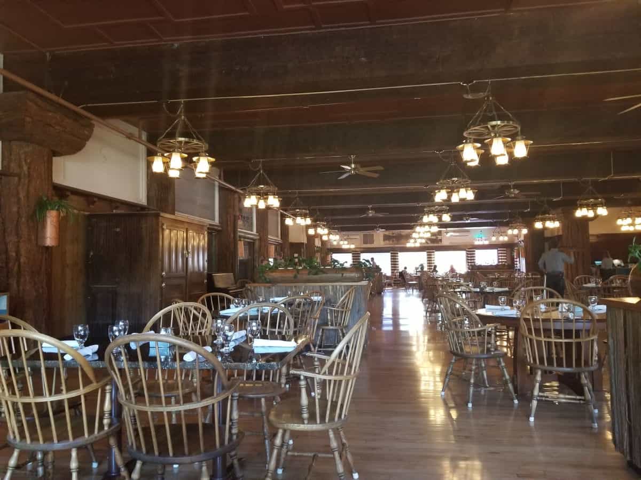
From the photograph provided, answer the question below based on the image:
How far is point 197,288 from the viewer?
28.7 ft

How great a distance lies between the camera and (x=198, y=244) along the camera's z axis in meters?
8.98

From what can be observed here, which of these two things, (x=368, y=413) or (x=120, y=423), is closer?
(x=120, y=423)

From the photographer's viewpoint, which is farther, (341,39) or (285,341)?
(341,39)

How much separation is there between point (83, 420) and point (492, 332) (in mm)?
3126

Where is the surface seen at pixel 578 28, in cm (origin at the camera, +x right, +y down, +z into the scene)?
(232, -190, 422)

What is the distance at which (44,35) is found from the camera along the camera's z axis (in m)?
4.47

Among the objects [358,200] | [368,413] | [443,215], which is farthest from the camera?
[358,200]

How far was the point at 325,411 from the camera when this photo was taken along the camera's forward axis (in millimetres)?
2443

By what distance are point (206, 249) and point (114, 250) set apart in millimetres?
2331

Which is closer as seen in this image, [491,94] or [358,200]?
[491,94]

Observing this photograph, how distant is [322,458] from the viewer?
2869mm

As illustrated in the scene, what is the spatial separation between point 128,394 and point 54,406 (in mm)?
545

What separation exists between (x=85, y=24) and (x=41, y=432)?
3.62 m

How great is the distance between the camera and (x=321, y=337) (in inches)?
266

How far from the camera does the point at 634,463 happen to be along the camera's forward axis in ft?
8.45

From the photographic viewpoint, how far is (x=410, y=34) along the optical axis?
4480 millimetres

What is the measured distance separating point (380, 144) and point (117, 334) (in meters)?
5.87

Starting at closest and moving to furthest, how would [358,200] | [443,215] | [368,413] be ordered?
[368,413]
[443,215]
[358,200]

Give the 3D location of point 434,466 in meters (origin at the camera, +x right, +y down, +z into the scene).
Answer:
(0.66, 1.32, 2.73)

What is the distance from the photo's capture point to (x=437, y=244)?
2633 cm

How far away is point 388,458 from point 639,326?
1.58 m

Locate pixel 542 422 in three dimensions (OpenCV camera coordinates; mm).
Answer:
(1635, 1340, 3451)
